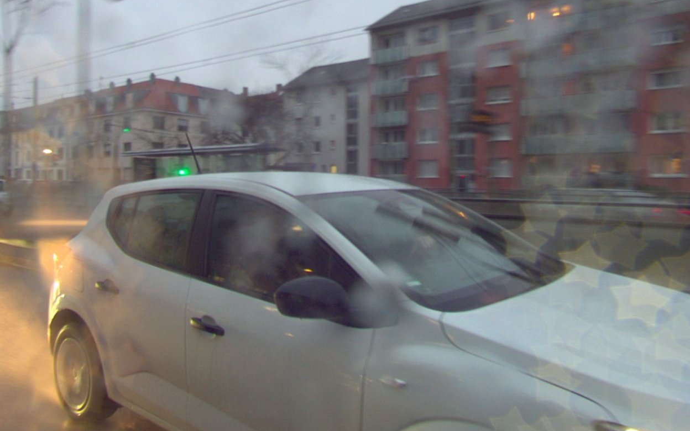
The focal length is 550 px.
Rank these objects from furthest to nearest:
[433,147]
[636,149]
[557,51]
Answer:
[433,147] → [557,51] → [636,149]

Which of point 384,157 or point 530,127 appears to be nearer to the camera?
point 530,127

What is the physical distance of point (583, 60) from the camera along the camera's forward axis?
3718cm

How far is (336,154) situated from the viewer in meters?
56.3

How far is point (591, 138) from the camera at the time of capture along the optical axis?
122ft

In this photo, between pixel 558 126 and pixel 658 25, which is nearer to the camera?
pixel 658 25

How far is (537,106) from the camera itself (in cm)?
3957

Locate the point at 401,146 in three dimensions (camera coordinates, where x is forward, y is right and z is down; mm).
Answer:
(45156, 4518, -5498)

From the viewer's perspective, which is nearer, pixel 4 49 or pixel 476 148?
pixel 4 49

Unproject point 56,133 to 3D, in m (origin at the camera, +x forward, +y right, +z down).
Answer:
(75.02, -41.39, -11.35)

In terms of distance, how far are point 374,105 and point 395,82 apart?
2859mm

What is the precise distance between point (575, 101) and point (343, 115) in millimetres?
23648

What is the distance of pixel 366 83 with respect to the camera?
2117 inches

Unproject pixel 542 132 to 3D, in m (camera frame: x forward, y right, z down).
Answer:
(40.47, 13.98, -5.83)

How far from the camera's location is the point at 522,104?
39.8 meters

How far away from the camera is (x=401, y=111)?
46706 mm

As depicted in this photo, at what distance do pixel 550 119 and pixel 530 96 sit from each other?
2146mm

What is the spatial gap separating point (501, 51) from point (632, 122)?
9954 mm

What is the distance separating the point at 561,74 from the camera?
38521mm

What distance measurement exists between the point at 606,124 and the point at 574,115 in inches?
81.3

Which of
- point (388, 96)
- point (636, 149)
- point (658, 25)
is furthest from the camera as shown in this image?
point (388, 96)

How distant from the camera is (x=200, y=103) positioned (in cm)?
6929

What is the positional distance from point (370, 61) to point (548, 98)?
50.2ft
